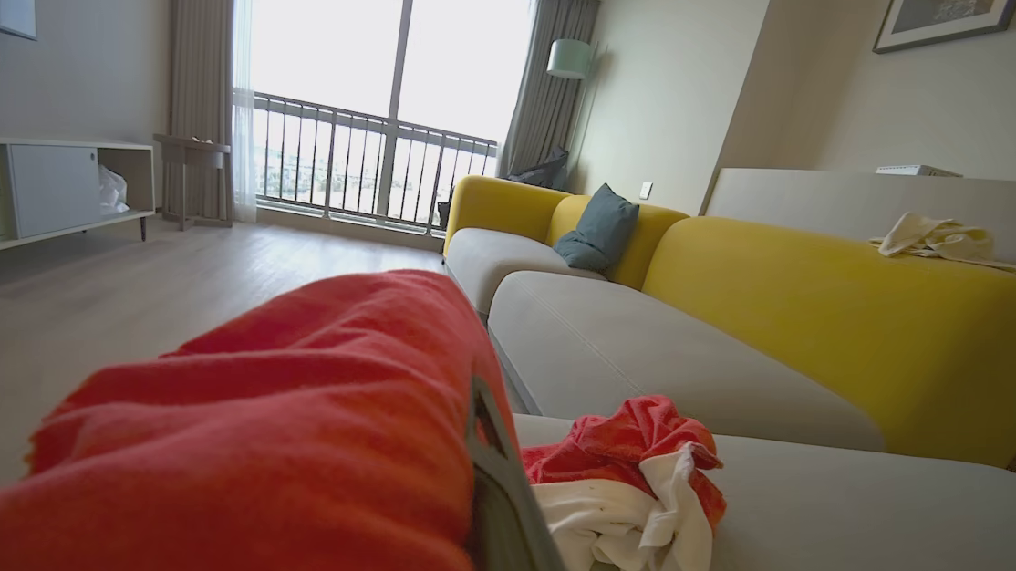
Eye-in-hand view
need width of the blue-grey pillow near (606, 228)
Just about 1.1 ft.
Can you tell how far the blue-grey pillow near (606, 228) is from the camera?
Around 6.1 ft.
